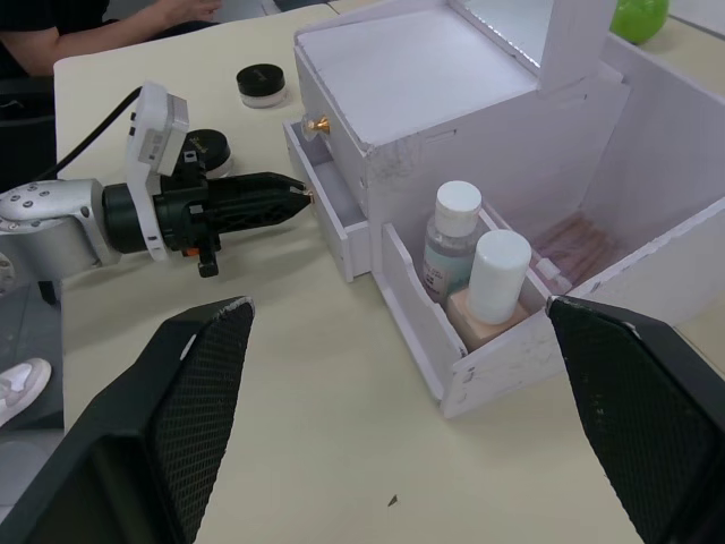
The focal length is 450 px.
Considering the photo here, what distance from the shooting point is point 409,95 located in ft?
0.892

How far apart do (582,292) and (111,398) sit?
0.669ft

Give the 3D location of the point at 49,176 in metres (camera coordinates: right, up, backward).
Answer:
(-0.243, 0.072, -0.340)

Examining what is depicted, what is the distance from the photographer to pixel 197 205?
0.983 feet

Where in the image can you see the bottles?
[475, 273]

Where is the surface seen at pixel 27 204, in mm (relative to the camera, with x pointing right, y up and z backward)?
(-214, 41, -280)

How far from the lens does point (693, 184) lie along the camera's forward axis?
25.5cm

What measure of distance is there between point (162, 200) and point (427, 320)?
189 mm

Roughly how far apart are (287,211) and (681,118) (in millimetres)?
257

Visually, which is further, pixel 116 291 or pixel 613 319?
pixel 116 291

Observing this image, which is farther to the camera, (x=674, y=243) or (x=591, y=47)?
(x=591, y=47)

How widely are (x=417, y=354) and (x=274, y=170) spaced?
9.28 inches

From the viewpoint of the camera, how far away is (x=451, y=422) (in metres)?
0.273

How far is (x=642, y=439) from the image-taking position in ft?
0.231

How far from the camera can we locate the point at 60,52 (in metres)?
0.847

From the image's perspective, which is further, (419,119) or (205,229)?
(205,229)

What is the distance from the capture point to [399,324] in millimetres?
303

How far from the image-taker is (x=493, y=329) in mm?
225
